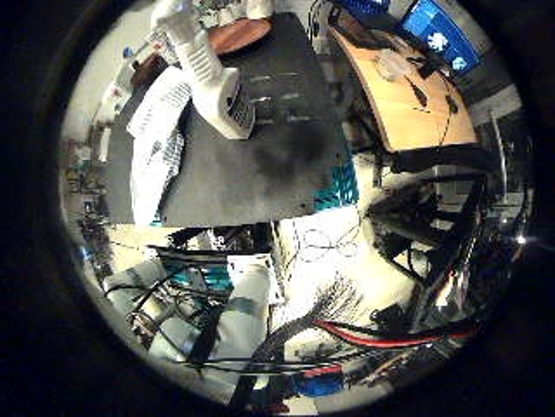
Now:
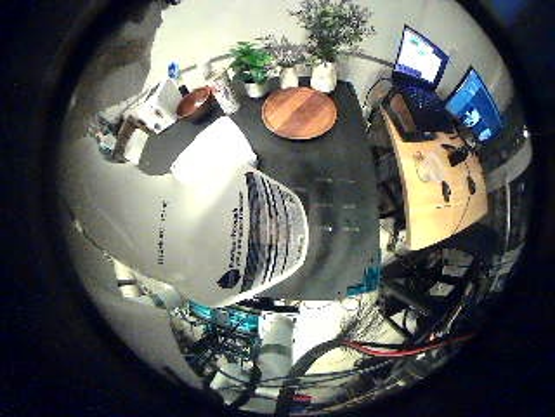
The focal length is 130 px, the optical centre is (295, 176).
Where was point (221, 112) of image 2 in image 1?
[165, 65]
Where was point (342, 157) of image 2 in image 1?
[281, 57]
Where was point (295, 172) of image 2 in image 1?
hidden
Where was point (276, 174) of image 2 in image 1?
hidden
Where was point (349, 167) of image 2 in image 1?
[289, 64]
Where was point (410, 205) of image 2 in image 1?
[376, 102]
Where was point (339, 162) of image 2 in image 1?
[277, 61]
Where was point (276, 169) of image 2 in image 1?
hidden
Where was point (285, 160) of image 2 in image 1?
hidden
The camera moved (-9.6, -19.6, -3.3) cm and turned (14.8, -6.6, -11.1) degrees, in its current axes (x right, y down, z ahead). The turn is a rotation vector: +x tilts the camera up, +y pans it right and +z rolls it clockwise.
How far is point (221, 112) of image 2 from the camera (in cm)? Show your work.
Same point in image 1: (165, 65)
Lens distortion: too large to triangulate
Depth ≈ 48.0 cm
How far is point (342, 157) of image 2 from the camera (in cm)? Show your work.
Same point in image 1: (281, 57)
Lens distortion: too large to triangulate
Depth ≈ 40.3 cm
